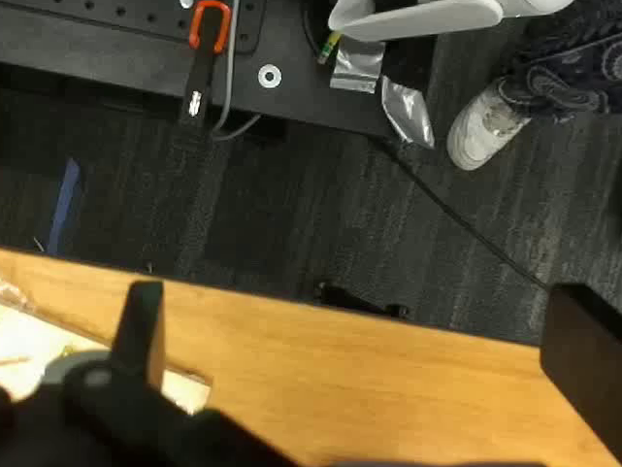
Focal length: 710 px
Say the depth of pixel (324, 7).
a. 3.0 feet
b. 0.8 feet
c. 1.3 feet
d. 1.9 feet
d.

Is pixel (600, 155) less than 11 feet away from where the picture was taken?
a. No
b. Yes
b.

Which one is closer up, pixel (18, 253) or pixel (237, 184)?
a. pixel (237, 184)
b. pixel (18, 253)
b.

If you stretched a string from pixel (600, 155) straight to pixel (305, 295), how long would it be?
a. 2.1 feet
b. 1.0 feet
a.

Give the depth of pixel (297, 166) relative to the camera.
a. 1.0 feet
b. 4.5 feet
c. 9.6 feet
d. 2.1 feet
b.

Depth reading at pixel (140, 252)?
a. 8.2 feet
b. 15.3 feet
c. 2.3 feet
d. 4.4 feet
d.

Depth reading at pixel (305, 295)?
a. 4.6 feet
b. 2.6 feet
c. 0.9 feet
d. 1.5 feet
a.

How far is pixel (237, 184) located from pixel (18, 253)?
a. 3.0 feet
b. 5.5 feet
a.

